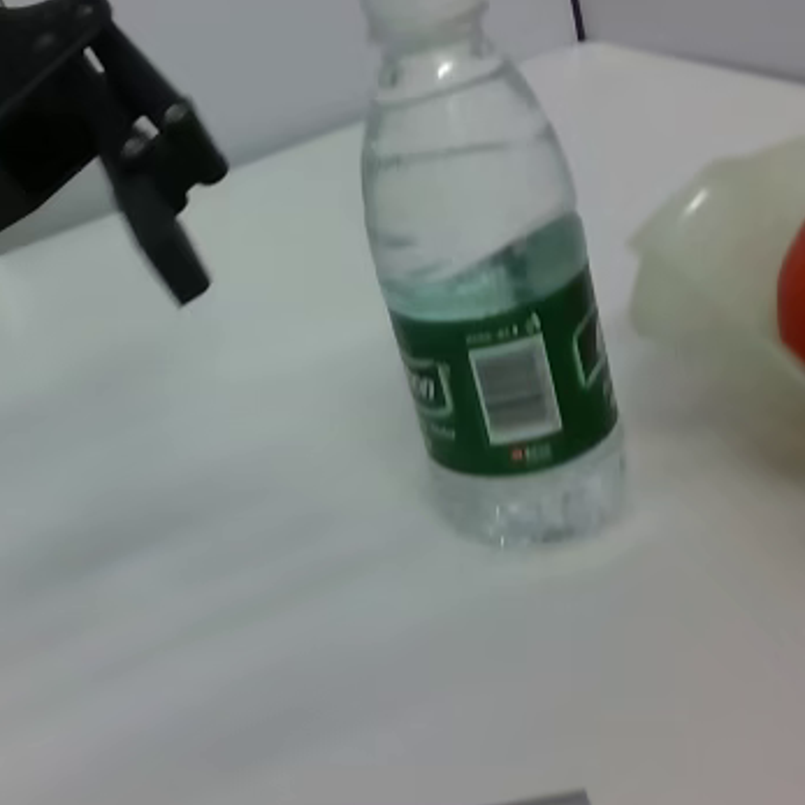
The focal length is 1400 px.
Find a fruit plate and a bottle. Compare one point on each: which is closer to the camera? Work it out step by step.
Fruit plate: pixel (711, 251), depth ≈ 48.2 cm
Bottle: pixel (469, 189), depth ≈ 37.5 cm
Depths: 37.5 < 48.2
Closer: bottle
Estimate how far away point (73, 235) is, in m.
0.842
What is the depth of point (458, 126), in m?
0.373
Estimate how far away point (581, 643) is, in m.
0.379
